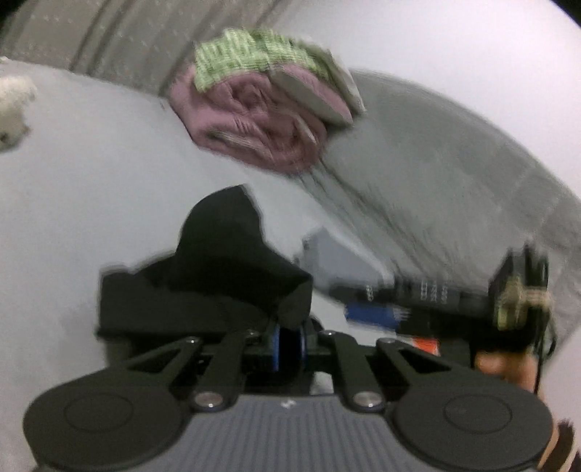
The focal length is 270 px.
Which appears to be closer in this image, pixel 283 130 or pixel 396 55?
pixel 283 130

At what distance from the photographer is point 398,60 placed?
104.1 cm

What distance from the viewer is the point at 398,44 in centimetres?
104.8

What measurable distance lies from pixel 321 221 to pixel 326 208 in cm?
17.3

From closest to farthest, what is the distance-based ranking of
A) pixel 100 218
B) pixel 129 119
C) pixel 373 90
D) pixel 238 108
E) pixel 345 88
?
1. pixel 100 218
2. pixel 129 119
3. pixel 238 108
4. pixel 345 88
5. pixel 373 90

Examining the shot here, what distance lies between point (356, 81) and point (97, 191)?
3.974 ft

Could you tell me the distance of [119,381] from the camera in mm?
62

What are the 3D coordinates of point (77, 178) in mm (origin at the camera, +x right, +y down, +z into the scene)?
(-308, -115, 299)

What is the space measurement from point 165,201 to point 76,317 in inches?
10.66

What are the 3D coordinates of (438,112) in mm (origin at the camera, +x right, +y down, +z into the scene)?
(561, -535, 798)

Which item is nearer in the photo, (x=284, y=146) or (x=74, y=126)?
(x=74, y=126)

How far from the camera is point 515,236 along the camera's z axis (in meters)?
0.564

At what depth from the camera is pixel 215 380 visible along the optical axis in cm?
7.0

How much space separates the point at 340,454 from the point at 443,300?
0.182 m

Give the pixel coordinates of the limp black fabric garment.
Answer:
(225,276)

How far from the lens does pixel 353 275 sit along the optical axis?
0.488 m

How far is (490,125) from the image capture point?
675 mm

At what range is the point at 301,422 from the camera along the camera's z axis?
5.4cm
